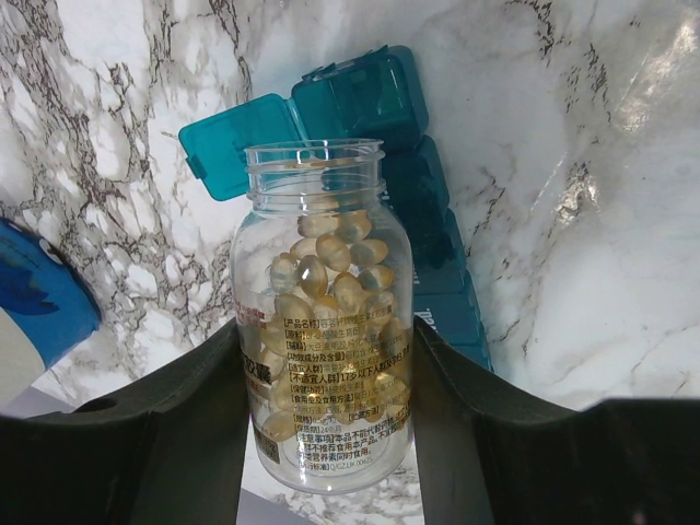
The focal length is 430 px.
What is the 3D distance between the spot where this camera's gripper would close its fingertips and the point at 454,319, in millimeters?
52

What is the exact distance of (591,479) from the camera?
0.113 feet

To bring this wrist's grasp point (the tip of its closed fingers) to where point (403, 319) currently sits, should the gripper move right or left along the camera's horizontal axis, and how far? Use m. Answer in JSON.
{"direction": "right", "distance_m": 0.020}

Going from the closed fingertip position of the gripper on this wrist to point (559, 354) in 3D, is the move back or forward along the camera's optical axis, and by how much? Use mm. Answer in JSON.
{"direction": "forward", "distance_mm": 45}

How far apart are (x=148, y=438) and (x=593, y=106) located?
0.468ft

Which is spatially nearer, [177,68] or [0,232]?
[177,68]

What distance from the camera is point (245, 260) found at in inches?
4.28

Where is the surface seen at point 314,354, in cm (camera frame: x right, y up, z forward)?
(-1.0, -2.1, 10.6)

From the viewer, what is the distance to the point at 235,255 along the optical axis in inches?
4.46

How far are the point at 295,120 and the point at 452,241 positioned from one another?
0.067 meters

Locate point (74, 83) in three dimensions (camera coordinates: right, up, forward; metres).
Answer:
(-0.124, 0.082, 0.189)

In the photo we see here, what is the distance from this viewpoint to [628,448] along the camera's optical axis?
32 millimetres

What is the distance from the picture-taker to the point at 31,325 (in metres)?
0.265

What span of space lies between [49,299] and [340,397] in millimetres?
254

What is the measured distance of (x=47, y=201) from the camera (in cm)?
25.2

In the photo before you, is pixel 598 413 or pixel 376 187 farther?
pixel 376 187

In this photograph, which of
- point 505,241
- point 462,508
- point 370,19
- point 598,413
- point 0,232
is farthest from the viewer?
point 0,232

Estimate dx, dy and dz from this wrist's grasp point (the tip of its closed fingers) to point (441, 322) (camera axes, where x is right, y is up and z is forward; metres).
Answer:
(0.042, -0.003, 0.025)

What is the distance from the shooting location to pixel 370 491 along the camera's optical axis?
0.359 m

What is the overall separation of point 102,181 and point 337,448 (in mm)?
194

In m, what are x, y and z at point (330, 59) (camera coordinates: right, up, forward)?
(-0.008, 0.071, 0.146)

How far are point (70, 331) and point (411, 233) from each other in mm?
263

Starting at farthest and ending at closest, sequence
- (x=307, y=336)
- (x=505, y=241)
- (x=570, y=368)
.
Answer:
(x=570, y=368)
(x=505, y=241)
(x=307, y=336)

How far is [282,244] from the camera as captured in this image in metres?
0.103

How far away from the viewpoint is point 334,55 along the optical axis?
0.144 meters

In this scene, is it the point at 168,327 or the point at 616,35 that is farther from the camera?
the point at 168,327

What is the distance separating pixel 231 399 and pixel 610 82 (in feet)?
0.445
